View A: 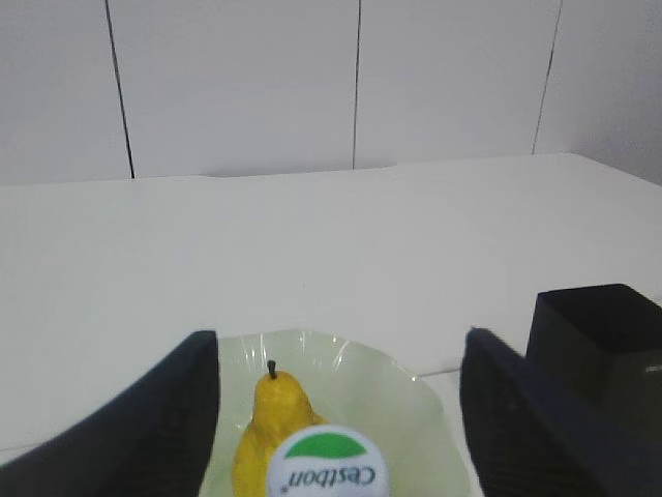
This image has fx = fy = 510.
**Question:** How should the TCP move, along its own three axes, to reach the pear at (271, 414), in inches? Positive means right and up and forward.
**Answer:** (-1.4, -4.9, 5.0)

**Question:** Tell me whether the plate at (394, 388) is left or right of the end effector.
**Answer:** right

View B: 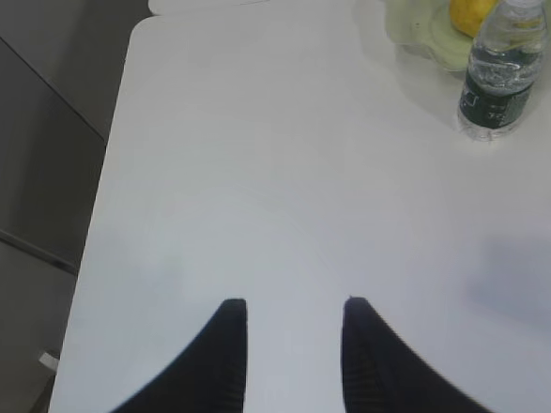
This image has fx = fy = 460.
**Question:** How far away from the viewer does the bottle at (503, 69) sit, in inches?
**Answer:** 15.6

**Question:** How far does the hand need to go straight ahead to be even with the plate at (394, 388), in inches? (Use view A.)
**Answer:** 7.5

